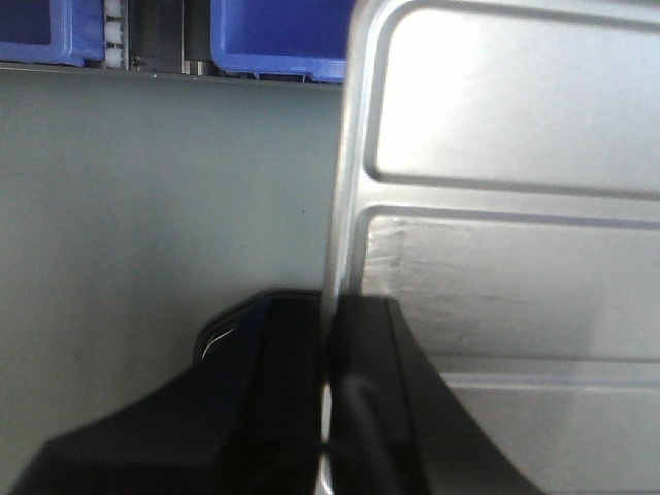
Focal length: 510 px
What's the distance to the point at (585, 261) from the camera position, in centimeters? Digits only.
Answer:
13.5
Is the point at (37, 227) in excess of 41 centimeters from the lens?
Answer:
yes
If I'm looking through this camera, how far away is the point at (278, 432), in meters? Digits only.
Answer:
0.070
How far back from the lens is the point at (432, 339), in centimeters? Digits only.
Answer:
13.5
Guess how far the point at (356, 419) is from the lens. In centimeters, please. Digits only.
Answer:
7.5
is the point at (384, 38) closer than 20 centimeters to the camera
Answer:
yes
